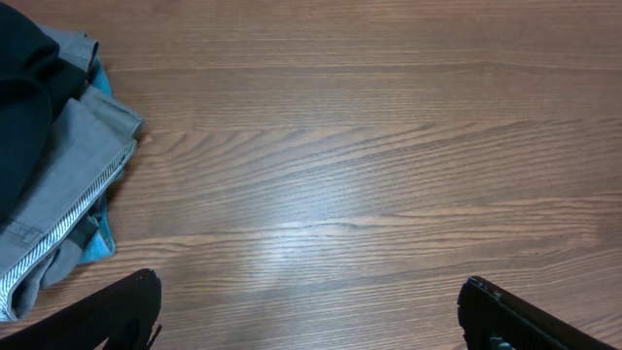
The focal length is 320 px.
Q1. If the gripper's lateral error is its position minus the blue scrap near (97, 247)'s, with rightward positive in the camera view, is that error positive or negative? Format: JSON
A1. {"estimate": "positive"}

Q2. If someone accidentally deleted half the image and the part of the grey garment near (68, 185) survived, which half went, right or left? Format: JSON
A2. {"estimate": "right"}

